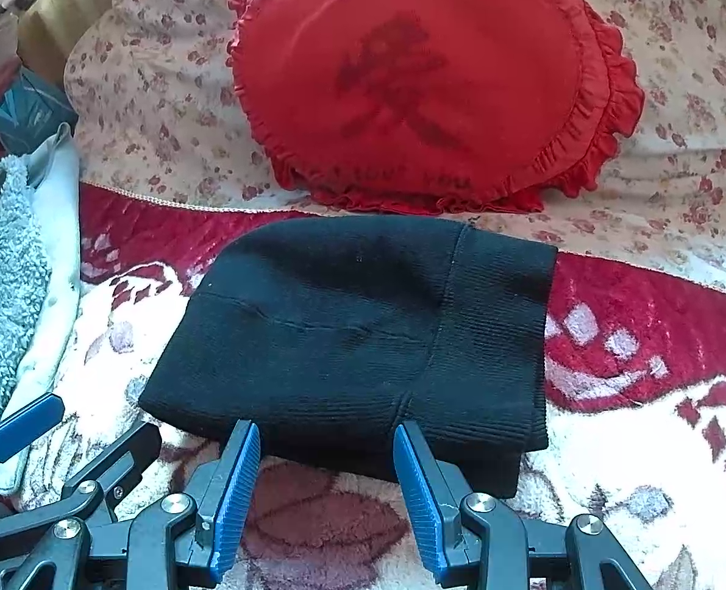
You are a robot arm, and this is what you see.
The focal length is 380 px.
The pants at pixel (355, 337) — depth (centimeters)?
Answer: roughly 18.4 cm
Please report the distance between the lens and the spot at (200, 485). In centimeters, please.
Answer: roughly 8.0 cm
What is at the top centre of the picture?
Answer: It is a round red cushion with frilly edges.
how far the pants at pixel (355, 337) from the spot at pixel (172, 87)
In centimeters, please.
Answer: roughly 56.0 cm
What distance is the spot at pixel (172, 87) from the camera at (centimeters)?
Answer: roughly 48.7 cm
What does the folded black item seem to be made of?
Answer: Ribbed knit fabric
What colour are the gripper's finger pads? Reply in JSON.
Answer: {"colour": "blue"}
